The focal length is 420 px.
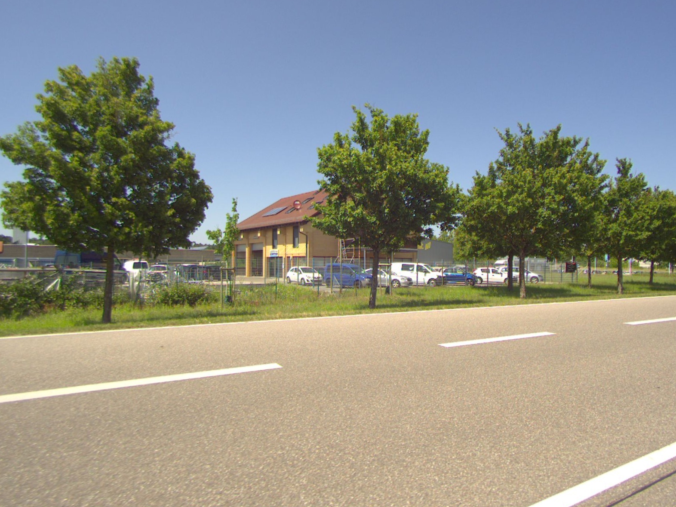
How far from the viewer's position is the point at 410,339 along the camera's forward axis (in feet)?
24.5

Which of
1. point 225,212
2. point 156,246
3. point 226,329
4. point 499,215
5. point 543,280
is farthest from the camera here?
point 543,280

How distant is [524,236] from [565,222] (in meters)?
2.42

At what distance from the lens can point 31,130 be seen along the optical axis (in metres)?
11.2

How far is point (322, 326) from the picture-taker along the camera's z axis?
849 cm

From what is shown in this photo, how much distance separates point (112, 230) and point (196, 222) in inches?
87.7

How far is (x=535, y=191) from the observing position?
20456 millimetres

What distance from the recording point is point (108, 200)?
1173 centimetres

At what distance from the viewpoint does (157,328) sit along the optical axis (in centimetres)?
798

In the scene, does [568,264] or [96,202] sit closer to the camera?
[96,202]

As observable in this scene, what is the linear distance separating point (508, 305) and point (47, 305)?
17.5m

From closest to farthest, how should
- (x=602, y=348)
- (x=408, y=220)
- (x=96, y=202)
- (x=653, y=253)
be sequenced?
(x=602, y=348) → (x=96, y=202) → (x=408, y=220) → (x=653, y=253)

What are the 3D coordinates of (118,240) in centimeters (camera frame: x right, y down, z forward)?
(-685, -38, 1324)

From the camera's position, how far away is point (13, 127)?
10.7m

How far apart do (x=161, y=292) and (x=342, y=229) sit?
9269 millimetres

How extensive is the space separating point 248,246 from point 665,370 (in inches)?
2058

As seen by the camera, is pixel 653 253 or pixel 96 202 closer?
pixel 96 202

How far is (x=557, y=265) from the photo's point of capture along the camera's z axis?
131 feet

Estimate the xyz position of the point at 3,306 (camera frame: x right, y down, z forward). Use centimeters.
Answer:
(-1312, 201, 1655)

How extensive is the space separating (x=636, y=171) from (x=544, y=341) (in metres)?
25.4

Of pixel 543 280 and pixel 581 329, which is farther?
pixel 543 280

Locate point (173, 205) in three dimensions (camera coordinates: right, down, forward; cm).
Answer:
(-499, -140, 1285)

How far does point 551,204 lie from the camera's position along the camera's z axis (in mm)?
19788
